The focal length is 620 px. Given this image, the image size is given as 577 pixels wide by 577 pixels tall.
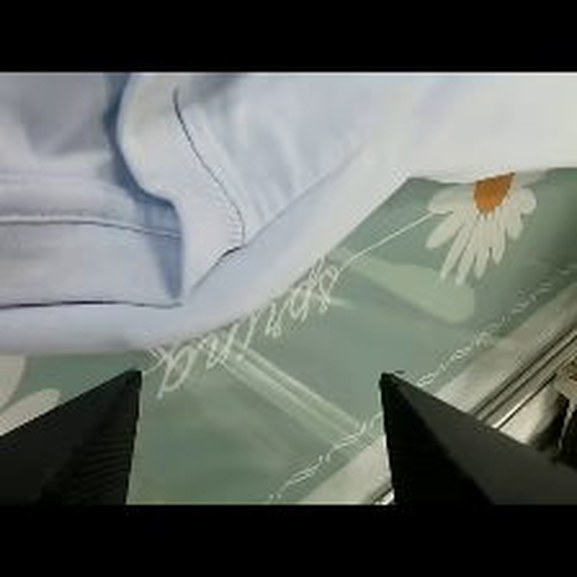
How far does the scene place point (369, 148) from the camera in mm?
257

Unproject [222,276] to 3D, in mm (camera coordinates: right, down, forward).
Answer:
(-17, -8, 228)

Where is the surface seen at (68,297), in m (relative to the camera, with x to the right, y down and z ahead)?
(-0.061, 0.000, 0.188)

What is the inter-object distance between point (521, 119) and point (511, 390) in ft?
0.735

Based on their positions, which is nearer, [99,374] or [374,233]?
[99,374]

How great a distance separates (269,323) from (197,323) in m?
0.038

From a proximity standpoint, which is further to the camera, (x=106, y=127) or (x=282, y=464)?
(x=282, y=464)

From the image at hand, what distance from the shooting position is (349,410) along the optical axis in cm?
32.3

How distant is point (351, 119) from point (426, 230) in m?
0.088

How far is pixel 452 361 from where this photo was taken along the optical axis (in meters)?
0.385

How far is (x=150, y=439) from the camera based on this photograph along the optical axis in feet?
0.766

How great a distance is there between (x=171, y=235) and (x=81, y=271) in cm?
3.3

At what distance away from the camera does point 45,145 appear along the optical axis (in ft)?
0.547

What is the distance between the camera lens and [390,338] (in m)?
0.324

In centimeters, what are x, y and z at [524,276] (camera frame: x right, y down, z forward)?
(17.0, -1.4, 41.1)

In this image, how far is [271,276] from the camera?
24.5 centimetres

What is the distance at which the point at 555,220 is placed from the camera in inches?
16.14

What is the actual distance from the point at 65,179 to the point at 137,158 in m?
0.023

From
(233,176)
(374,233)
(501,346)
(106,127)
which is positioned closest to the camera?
(106,127)

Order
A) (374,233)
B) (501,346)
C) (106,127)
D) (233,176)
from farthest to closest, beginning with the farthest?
(501,346)
(374,233)
(233,176)
(106,127)

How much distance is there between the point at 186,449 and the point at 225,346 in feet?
0.150

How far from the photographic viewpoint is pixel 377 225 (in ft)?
0.919

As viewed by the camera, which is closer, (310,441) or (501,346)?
(310,441)
